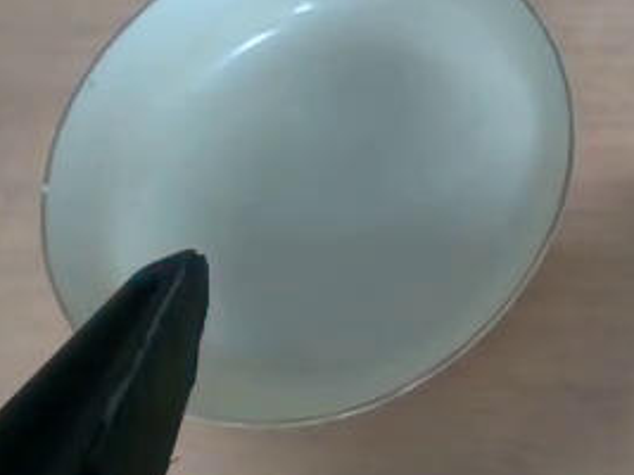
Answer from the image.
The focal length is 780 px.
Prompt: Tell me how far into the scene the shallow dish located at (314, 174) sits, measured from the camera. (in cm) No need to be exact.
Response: 24 centimeters

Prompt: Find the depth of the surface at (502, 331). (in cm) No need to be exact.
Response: 21 centimeters

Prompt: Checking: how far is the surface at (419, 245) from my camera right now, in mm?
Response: 226 millimeters

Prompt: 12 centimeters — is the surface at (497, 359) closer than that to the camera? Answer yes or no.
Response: no

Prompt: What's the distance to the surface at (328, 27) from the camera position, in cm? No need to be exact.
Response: 25 centimeters

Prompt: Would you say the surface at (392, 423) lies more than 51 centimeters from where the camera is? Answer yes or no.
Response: no

